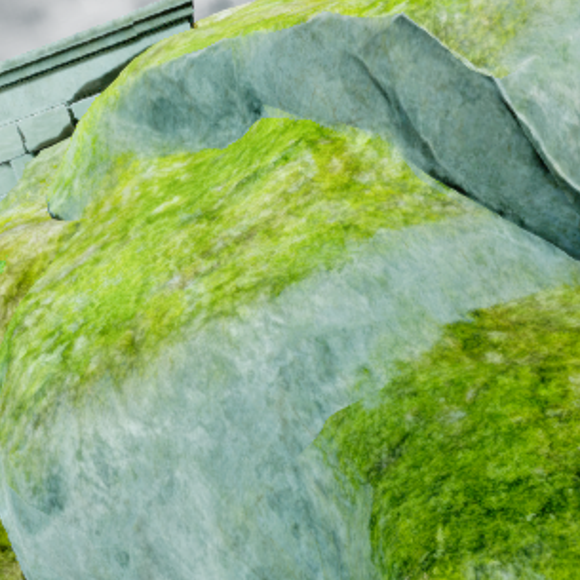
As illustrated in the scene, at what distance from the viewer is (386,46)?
4.24 metres

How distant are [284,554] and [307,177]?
8.11 ft

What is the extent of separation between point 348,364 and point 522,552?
1.30m

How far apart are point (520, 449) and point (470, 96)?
201cm

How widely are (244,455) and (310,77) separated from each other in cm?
302

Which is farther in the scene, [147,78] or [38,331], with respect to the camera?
[147,78]

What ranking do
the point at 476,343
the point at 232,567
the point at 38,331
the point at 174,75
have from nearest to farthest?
the point at 232,567 < the point at 476,343 < the point at 38,331 < the point at 174,75

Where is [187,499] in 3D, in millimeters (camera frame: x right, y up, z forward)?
(-575, -1172, 3232)

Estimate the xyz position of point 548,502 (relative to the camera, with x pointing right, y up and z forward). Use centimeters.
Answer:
(101, -86, 250)

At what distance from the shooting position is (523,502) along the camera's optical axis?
2.53 meters

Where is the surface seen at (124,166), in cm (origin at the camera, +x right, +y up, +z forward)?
(-174, 125, 635)

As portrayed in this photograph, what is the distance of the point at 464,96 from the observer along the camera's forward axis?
377cm

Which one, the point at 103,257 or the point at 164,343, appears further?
the point at 103,257

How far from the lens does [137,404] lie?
337 centimetres

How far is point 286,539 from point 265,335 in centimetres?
115

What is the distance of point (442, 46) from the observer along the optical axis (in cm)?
385

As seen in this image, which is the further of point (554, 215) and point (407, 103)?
point (407, 103)

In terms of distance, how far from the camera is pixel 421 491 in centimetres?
269

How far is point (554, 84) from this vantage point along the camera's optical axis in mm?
3560

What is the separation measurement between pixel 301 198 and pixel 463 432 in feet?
6.33

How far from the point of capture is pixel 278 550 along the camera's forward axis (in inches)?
128

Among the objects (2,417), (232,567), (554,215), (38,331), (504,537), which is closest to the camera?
(504,537)

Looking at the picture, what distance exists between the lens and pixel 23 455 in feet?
11.6
